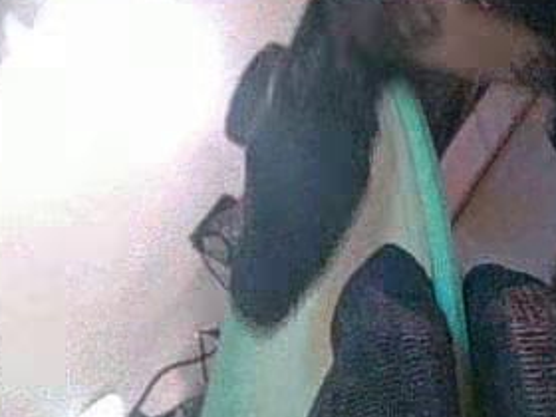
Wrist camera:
<question>So how far away from us is the surface at x=360, y=209 in this picture? Round it.</question>
<answer>15 cm</answer>
<question>From this vantage point, how far off is the surface at x=394, y=348? Round it.</question>
<answer>7 cm</answer>
<question>Estimate how far from the lens the surface at x=286, y=404 is. Round it.</question>
<answer>18 cm</answer>
<question>Can you tell me whether the surface at x=515, y=358 or the surface at x=338, y=203 is closer to the camera?</question>
<answer>the surface at x=515, y=358</answer>
<question>Estimate how far the surface at x=515, y=358 lies from the surface at x=360, y=209 in the physical scene. Round it.</question>
<answer>8 cm</answer>
<question>Range to the surface at x=354, y=231? Round it.</question>
<answer>15 cm</answer>
<question>If you measured straight from the surface at x=286, y=404 to the surface at x=394, y=348 with a ruler, what would you get? Round it.</question>
<answer>11 cm</answer>
<question>How far off is the surface at x=388, y=362 from whoever took this picture? Round it.</question>
<answer>7 cm</answer>
